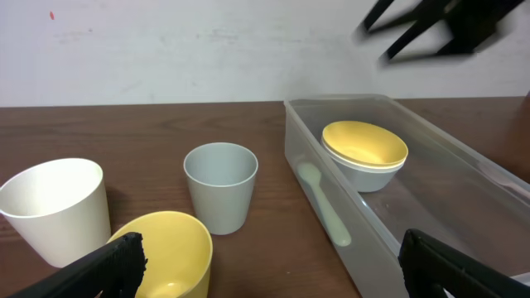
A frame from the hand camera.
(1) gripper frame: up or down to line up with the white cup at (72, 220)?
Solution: down
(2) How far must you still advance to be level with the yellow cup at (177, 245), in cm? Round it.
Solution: about 10 cm
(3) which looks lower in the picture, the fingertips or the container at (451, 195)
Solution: the fingertips
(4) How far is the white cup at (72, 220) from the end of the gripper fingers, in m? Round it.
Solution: about 0.21 m
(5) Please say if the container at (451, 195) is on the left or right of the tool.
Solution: right
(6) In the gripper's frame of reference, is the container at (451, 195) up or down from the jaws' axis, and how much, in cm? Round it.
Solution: 13 cm down
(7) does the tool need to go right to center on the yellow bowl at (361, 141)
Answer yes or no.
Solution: yes
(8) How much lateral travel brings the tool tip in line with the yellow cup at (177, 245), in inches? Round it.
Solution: 3 in left
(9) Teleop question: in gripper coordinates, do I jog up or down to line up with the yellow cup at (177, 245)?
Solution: down
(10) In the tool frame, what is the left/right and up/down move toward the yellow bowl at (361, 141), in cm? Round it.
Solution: 15 cm right; 10 cm down
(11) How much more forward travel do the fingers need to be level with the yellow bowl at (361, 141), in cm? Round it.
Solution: about 31 cm
